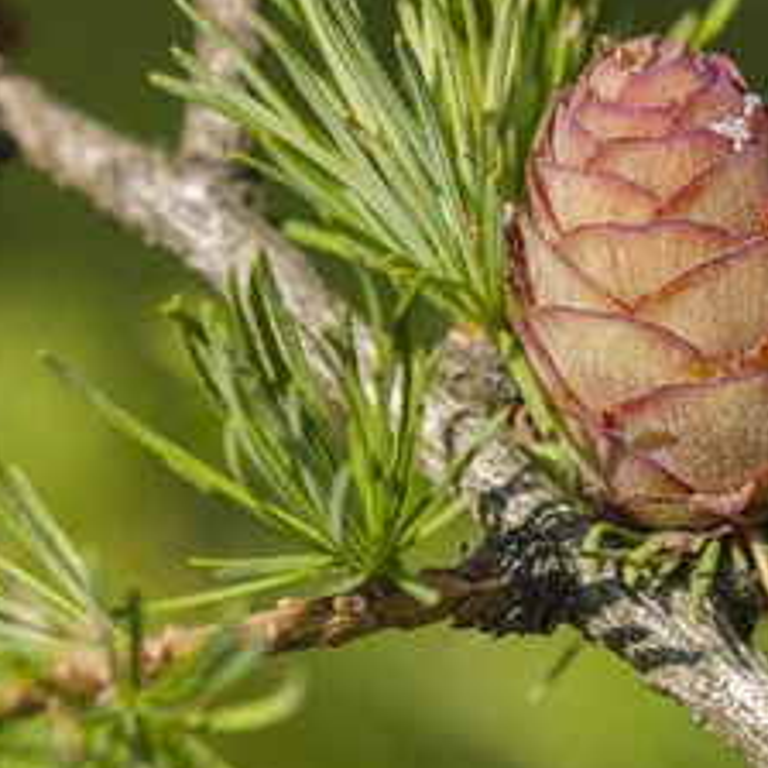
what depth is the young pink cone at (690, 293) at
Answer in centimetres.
It's about 19.7 cm away.
